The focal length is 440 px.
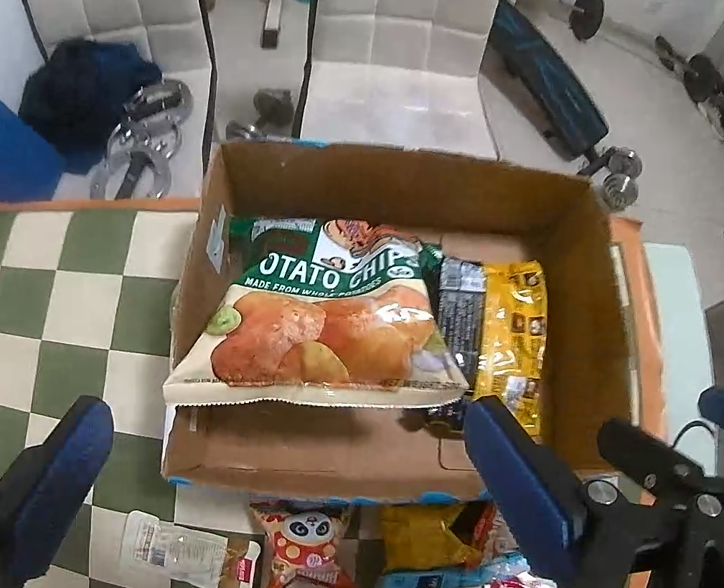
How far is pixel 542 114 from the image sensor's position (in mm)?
1498

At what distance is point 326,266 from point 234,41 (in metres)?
1.52

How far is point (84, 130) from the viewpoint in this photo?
2.271 ft

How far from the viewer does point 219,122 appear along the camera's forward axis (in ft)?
4.12

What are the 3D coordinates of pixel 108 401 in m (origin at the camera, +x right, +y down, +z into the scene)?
(-0.218, 0.098, 0.332)

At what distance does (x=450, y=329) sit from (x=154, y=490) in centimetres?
28.3

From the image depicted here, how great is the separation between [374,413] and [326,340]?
0.458ft

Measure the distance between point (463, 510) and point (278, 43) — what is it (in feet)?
5.31

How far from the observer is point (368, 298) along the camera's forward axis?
0.863 feet

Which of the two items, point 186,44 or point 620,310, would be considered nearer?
point 620,310

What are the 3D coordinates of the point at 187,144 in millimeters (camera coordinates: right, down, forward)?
(-326, -286, 757)

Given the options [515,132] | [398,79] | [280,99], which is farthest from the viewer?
[515,132]

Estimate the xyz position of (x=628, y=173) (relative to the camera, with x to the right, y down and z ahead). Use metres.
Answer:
(1.013, -0.421, 1.383)

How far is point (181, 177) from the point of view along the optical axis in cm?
73.1

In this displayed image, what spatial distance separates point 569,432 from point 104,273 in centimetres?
45.9

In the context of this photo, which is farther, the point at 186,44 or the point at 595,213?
the point at 186,44

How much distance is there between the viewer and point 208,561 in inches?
11.83

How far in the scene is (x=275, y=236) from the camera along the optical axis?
1.014 feet

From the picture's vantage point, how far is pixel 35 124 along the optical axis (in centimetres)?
65.2

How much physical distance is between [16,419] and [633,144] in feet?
6.84

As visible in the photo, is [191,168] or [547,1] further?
[547,1]

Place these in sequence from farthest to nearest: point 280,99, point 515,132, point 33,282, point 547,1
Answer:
point 547,1, point 515,132, point 280,99, point 33,282

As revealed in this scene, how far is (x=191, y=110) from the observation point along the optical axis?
2.576ft
